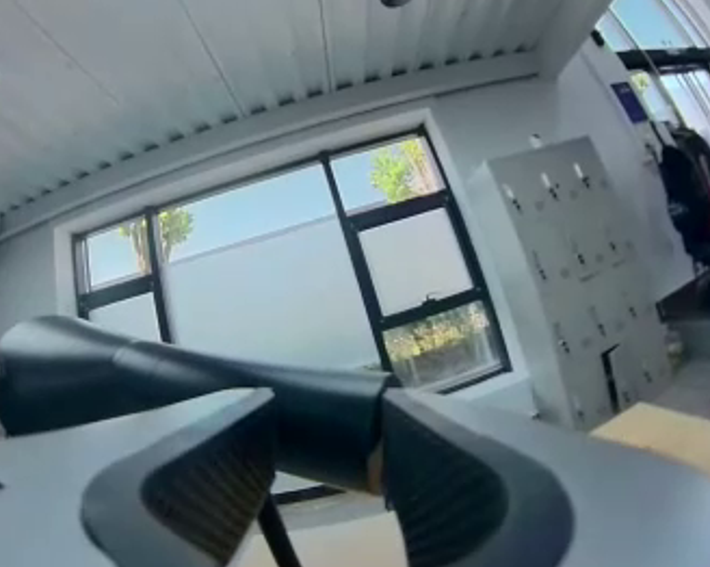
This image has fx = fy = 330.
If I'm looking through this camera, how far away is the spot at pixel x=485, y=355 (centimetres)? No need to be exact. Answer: 246 centimetres or so.
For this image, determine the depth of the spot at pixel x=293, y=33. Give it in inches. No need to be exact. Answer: 60 inches.
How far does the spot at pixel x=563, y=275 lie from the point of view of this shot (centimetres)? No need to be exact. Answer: Roughly 173 centimetres.
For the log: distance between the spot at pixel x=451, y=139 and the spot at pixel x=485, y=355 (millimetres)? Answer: They're about 1674 millimetres apart.
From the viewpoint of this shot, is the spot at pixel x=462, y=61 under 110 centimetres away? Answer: no
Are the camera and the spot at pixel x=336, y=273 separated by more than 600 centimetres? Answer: no
